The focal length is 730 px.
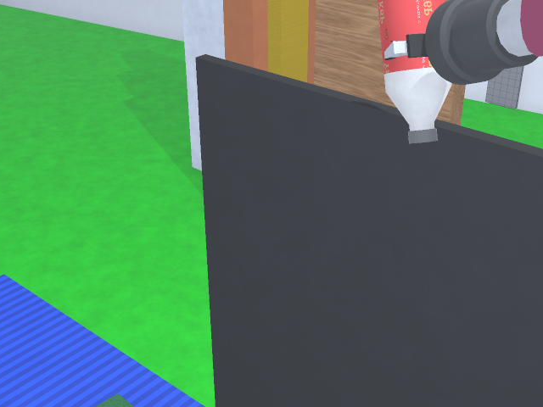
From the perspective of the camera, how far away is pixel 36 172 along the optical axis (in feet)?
9.19

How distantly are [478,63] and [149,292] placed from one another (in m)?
1.62

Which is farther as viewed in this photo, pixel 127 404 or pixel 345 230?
pixel 345 230

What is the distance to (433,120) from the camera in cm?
75.4

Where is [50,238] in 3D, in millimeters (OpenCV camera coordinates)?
(-712, 113, 2376)

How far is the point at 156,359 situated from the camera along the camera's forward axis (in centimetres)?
185.7

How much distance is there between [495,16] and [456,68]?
6.6cm

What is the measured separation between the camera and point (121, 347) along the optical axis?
6.238 ft

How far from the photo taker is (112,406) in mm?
658

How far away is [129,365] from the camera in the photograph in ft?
2.46

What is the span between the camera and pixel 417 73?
2.380ft

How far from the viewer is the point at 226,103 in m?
1.04

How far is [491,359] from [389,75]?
384 mm

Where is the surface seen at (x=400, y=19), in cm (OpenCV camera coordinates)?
(12.9, -18.3, 72.4)

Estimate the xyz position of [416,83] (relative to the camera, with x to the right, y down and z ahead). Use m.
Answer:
(0.145, -0.120, 0.727)

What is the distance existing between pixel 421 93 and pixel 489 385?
15.78 inches

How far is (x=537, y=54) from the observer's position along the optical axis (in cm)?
54.3

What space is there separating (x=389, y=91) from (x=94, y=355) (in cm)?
41.0

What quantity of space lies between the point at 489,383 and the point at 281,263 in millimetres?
343
